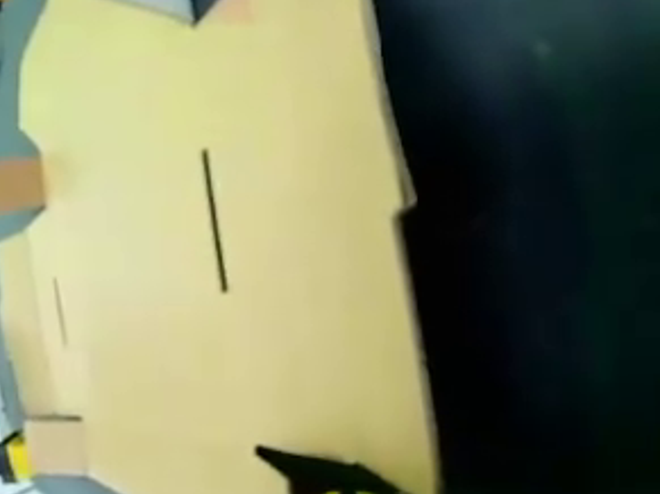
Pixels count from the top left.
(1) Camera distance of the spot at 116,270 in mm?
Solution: 193 mm
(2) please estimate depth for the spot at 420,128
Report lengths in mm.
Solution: 93 mm
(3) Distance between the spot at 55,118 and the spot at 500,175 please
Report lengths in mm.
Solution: 273 mm
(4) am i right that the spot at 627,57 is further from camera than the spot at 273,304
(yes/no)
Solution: No
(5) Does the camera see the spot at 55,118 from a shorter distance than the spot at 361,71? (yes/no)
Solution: No
